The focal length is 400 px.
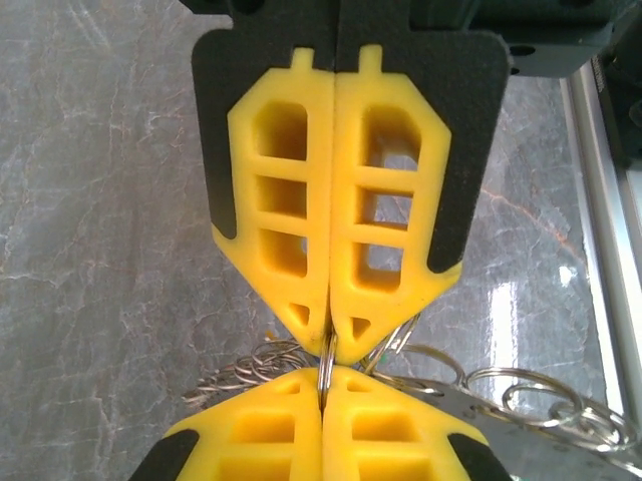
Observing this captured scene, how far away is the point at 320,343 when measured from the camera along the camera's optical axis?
0.287 ft

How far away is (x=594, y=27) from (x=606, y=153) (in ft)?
0.871

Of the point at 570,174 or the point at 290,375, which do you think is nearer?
the point at 290,375

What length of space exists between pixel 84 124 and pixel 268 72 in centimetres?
32.5

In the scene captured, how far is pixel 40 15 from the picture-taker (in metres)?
0.398

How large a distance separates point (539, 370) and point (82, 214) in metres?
0.316

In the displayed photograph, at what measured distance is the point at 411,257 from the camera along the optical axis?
72mm

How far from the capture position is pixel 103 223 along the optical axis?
278 mm

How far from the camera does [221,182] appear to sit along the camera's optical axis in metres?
0.077

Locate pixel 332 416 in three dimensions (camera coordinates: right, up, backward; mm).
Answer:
(3, -30, -68)

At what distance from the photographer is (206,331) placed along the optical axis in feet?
0.790

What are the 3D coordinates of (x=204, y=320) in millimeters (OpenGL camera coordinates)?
(-69, -49, -244)

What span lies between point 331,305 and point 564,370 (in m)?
0.208

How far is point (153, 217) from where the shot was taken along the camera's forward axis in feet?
0.919

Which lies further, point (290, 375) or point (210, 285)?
point (210, 285)

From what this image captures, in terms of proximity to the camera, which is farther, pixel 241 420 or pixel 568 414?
pixel 568 414

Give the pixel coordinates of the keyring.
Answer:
[250,371]

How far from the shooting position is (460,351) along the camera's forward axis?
231 mm
